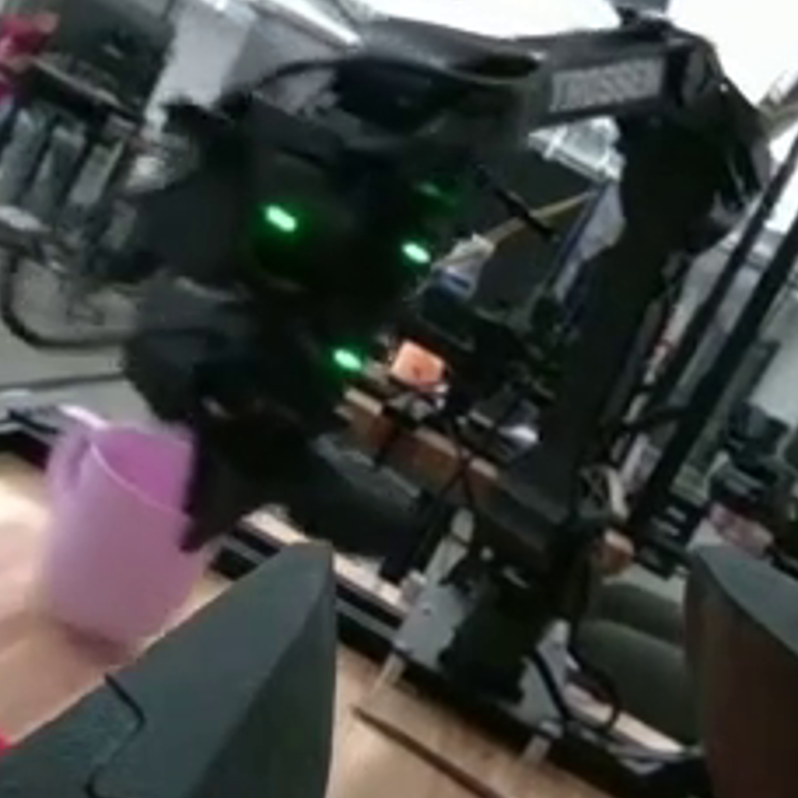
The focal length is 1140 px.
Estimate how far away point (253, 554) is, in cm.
80.7
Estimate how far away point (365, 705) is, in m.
0.693
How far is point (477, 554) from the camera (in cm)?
78.1
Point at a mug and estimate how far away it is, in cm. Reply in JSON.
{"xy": [124, 575], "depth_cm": 58.9}
